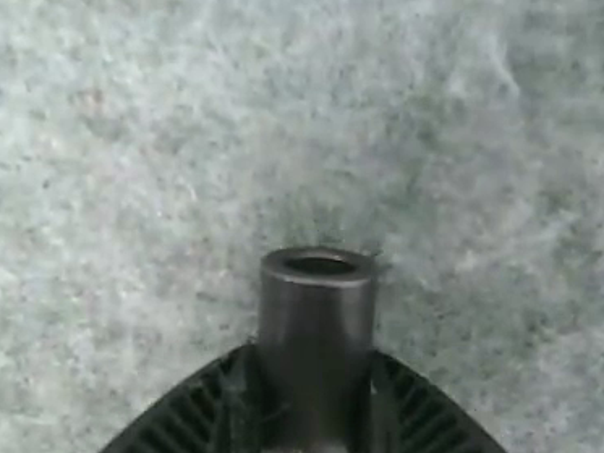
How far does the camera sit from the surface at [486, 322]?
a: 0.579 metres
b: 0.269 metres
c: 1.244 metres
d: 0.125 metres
d

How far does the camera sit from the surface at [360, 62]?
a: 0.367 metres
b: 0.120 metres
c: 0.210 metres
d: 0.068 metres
b

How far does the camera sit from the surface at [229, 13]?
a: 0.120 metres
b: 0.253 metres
a

